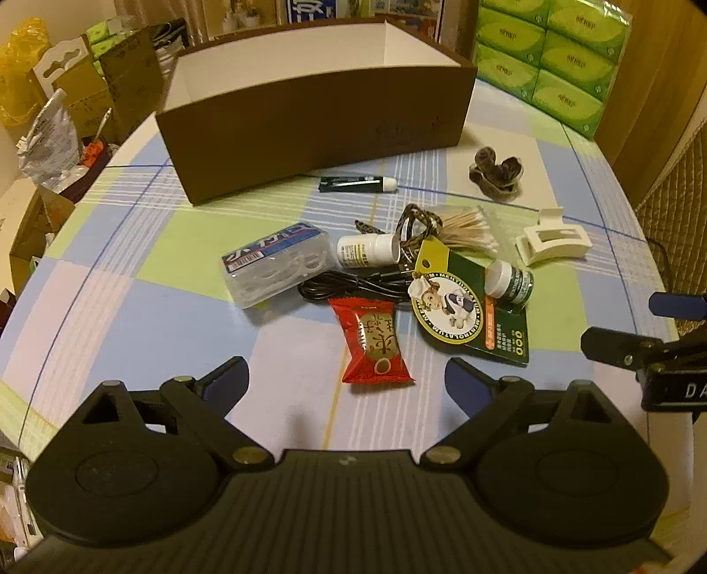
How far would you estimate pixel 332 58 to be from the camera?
0.45m

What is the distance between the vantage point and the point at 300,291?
27.2 centimetres

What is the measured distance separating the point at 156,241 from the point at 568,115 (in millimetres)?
655

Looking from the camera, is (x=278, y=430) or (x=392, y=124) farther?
(x=392, y=124)

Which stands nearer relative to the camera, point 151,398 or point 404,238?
point 151,398

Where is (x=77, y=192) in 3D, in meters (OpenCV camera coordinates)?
(-0.893, -0.290, 0.782)

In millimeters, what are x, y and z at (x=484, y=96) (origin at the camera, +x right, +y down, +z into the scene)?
(239, -322, 477)

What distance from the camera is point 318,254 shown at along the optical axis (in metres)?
0.26

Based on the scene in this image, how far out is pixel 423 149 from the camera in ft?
1.19

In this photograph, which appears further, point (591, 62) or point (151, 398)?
point (591, 62)

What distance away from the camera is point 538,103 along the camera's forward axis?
18.41 inches

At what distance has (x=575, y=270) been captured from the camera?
293mm

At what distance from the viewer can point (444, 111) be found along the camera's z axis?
1.043ft

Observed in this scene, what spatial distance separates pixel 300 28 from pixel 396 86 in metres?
0.25

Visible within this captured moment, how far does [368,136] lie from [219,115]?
0.16 m

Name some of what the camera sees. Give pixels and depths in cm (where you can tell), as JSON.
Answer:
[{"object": "brown box", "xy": [309, 118], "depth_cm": 29.4}, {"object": "red candy packet", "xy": [375, 343], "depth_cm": 22.8}, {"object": "black cable", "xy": [349, 284]}]

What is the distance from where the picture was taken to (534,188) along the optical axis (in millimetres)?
355

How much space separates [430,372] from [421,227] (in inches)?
5.36
